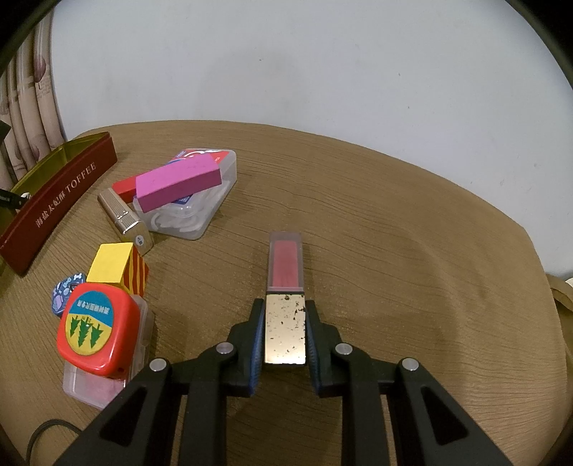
**Question:** Between the pink block @ <177, 182> and the red block @ <123, 189>, which is at greater depth?
**Answer:** The red block, I'd say.

**Question:** How wide does the hand have to open to take the lip gloss tube @ <285, 272>?
**Answer:** 2.0 cm

**Question:** Tell which is farther away: the silver case @ <125, 220> or the yellow striped block @ <118, 269>.
**Answer:** The silver case is deeper.

